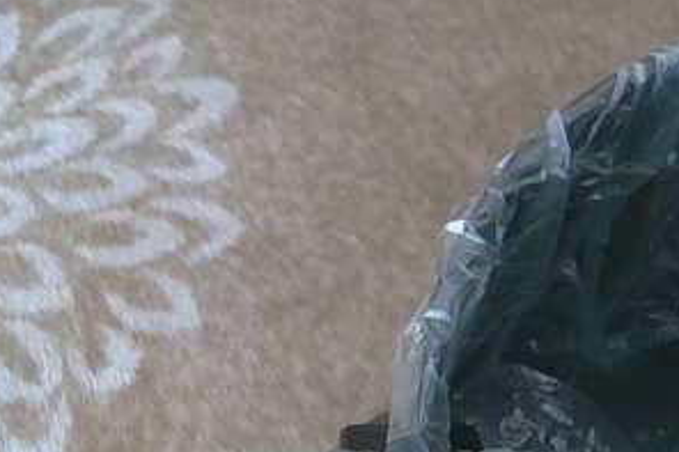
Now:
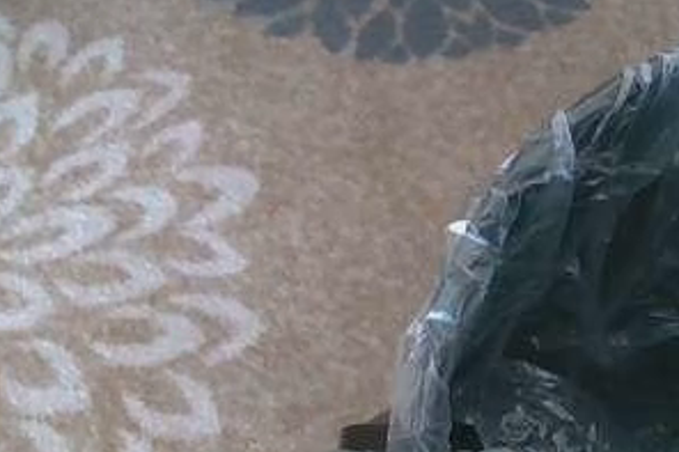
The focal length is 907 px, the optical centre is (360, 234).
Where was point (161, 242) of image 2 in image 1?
[142, 150]
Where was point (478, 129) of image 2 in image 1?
[456, 38]
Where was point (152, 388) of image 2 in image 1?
[133, 287]
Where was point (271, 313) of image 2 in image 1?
[251, 214]
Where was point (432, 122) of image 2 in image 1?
[410, 32]
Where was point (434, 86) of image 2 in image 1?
out of view
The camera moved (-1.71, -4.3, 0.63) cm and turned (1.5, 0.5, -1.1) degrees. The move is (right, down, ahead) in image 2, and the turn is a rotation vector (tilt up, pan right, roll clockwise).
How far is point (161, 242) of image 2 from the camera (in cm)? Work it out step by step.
In image 1: (142, 150)
Lens distortion: small
Corrected for the turn = (142, 150) rotated by (-1.5, -0.5, 1.1) degrees = (136, 170)
Shift in y = 170 - 242 = -72 px
Pixels from centre = 170 - 234 = -64 px
Depth = (focal length · move down - pixels from centre · move ahead) / shift = (907 · (-4.3) - (-64) · 0.63) / (-72) = (-3900.1 - (-40.32)) / (-72) = -3859.78 / (-72) = 53.6 cm
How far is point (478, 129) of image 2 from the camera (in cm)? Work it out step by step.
In image 1: (456, 38)
Lens distortion: small
Corrected for the turn = (456, 38) rotated by (-1.5, -0.5, 1.1) degrees = (451, 65)
Shift in y = 65 - 129 = -64 px
Pixels from centre = 65 - 234 = -169 px
Depth = (focal length · move down - pixels from centre · move ahead) / shift = (907 · (-4.3) - (-169) · 0.63) / (-64) = (-3900.1 - (-106.47)) / (-64) = -3793.63 / (-64) = 59.3 cm
